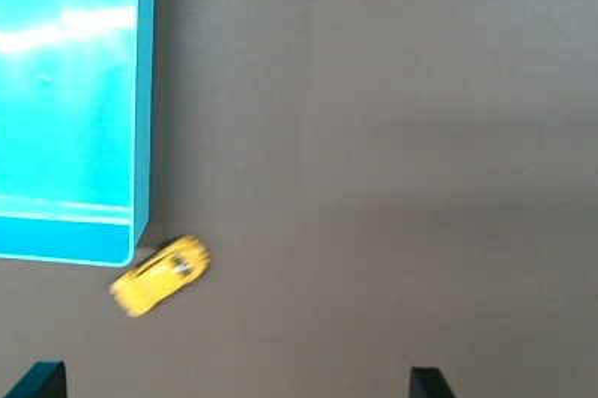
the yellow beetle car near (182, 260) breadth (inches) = 2
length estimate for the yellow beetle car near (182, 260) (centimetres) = 11
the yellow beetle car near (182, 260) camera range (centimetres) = 61
